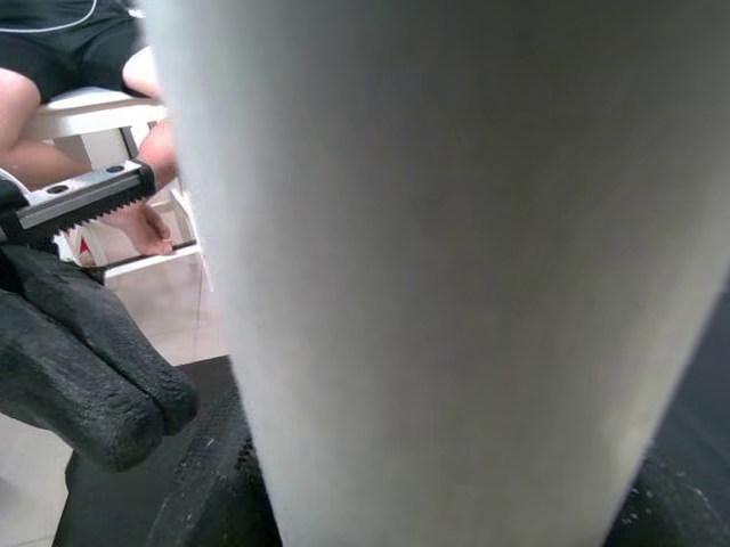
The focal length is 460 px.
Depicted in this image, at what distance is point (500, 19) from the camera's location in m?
0.037

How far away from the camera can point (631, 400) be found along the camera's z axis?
0.184 feet

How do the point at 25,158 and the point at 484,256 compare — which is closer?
the point at 484,256

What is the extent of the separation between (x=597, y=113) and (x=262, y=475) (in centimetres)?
6.2

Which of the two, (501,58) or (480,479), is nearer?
(501,58)

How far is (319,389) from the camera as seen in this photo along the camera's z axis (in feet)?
0.183

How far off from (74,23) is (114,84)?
0.415ft

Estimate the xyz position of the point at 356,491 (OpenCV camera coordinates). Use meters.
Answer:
(-0.001, 0.031, 0.063)

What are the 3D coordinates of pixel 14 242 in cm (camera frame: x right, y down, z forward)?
(-10.9, -0.8, 14.1)

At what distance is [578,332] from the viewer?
5.0 centimetres

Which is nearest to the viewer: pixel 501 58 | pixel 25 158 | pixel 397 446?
pixel 501 58

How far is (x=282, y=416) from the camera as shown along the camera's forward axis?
2.37 inches

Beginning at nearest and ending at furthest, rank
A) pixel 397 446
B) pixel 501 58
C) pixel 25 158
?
pixel 501 58, pixel 397 446, pixel 25 158

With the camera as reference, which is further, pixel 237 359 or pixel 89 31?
pixel 89 31

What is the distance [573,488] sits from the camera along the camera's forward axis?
2.43 inches

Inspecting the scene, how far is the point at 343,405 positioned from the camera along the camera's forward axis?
2.21 inches

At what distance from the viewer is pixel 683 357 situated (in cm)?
5.6

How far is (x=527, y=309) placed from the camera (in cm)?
4.8

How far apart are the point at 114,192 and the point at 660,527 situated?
0.187 meters

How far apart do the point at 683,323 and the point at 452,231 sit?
0.097 ft

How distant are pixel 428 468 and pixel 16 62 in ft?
3.560

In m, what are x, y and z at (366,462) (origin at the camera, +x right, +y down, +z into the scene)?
(0.000, 0.025, 0.060)

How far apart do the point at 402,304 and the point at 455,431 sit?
19 mm
